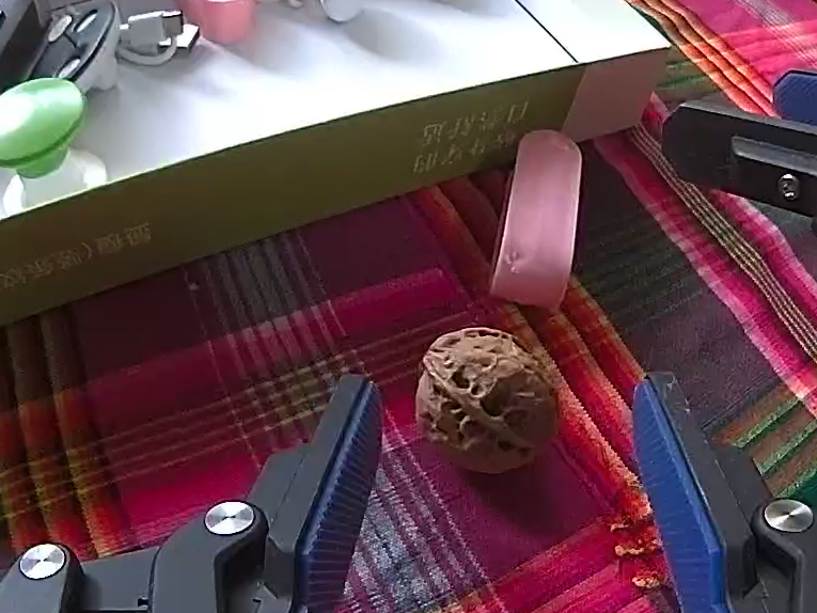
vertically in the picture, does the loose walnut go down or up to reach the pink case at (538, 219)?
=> up
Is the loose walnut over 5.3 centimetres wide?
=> no
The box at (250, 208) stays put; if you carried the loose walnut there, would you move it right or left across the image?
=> left
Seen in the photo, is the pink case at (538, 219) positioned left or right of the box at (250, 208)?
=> right
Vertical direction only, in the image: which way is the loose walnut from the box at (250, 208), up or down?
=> down
